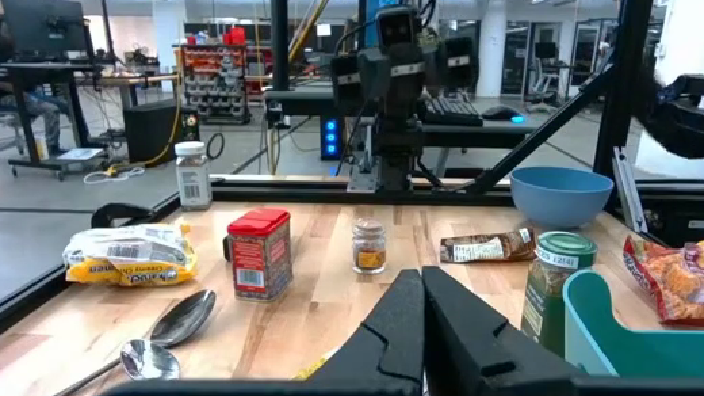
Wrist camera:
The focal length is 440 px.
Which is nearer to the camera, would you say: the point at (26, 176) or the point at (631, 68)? The point at (631, 68).
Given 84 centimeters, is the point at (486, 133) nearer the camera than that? No.
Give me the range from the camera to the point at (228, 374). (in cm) 35.6 centimeters.
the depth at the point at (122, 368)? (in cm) 36.7 centimeters.
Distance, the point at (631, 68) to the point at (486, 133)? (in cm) 51.5 centimeters.
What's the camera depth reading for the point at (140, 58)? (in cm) 463.2 centimeters.
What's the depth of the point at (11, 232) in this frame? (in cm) 302.9 centimeters.
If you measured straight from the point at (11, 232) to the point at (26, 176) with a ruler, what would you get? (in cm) 150.5 centimeters.
